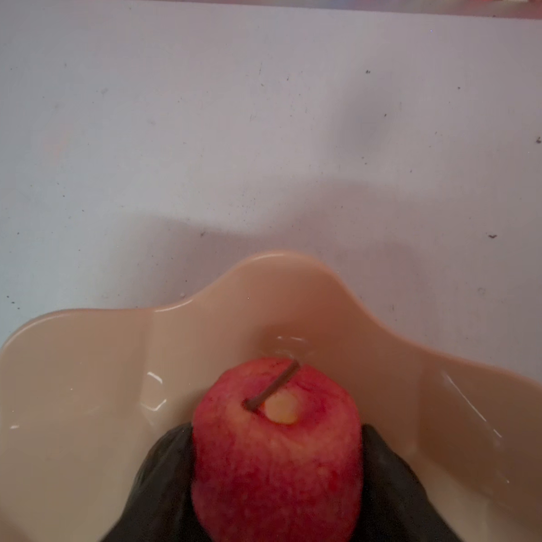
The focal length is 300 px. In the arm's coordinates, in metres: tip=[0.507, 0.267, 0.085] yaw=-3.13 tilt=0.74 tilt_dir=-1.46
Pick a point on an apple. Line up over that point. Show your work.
Apple: pixel (277, 484)
Spot straight below the gripper: (274, 441)
Gap right in the picture ≈ 0.002 m
Gap up in the picture ≈ -0.003 m
Picture right, in the arm's axes = (cos(yaw), sin(yaw)) = (cos(-3.13), sin(-3.13)) = (-1.000, -0.012)
Picture up, in the arm's axes = (-sin(yaw), cos(yaw)) = (0.012, -1.000)
Move = gap right × picture right + gap up × picture up = 0.002 × (-1.000, -0.012) + (-0.003) × (0.012, -1.000) = (-0.002, 0.003) m
New position = tip + move = (0.507, 0.267) + (-0.002, 0.003) = (0.505, 0.270) m
Distance to move = √((-0.002)² + 0.003²) = 0.004 m
Lined up before the move (within 0.02 m)? 0.004 < 0.02, so yes
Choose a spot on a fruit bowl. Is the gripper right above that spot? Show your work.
Fruit bowl: pixel (102, 377)
Spot straight below the gripper: (274, 441)
Gap right in the picture ≈ -0.076 m
Gap up in the picture ≈ 0.017 m
Picture right, in the arm's axes = (cos(yaw), sin(yaw)) = (cos(-3.13), sin(-3.13)) = (-1.000, -0.012)
Picture up, in the arm's axes = (-sin(yaw), cos(yaw)) = (0.012, -1.000)
Move = gap right × picture right + gap up × picture up = -0.076 × (-1.000, -0.012) + 0.017 × (0.012, -1.000) = (0.076, -0.016) m
New position = tip + move = (0.507, 0.267) + (0.076, -0.016) = (0.583, 0.251) m
Distance to move = √(0.076² + (-0.016)²) = 0.078 m
Lined up (within 0.02 m)? 0.078 ≥ 0.02, so no
